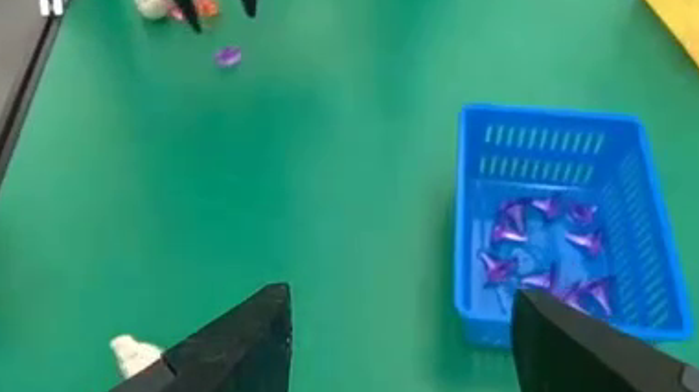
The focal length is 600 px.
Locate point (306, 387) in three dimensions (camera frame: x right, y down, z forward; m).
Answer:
(-0.023, 0.103, 0.319)

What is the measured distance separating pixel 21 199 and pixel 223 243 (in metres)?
0.151

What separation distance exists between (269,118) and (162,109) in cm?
8.5

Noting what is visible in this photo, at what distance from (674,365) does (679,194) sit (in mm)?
382

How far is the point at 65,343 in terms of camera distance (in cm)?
33.9

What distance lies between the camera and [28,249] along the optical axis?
1.260 feet

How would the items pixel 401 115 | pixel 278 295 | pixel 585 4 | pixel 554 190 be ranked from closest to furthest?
pixel 278 295 < pixel 554 190 < pixel 401 115 < pixel 585 4

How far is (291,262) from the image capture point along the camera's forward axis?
37.4 cm

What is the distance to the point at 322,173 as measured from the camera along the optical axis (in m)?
0.421

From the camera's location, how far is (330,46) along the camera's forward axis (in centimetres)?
51.1

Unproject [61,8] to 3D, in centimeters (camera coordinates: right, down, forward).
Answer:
(-26.2, -17.1, 54.7)

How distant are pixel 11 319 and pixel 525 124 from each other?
0.333 meters

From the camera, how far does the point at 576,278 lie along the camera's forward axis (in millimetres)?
357

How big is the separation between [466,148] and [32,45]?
1.292 feet

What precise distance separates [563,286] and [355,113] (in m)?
0.200

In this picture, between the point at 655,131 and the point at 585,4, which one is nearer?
the point at 655,131

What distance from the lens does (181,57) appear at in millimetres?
505

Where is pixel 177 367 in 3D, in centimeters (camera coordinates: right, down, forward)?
(-2.1, 2.1, 7.3)

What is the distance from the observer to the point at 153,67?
0.499 meters

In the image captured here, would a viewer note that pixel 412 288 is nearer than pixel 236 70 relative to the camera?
Yes

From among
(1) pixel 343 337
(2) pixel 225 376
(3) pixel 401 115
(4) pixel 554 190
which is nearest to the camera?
(2) pixel 225 376

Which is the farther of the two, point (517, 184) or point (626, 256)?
point (517, 184)

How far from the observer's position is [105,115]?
46.3 centimetres
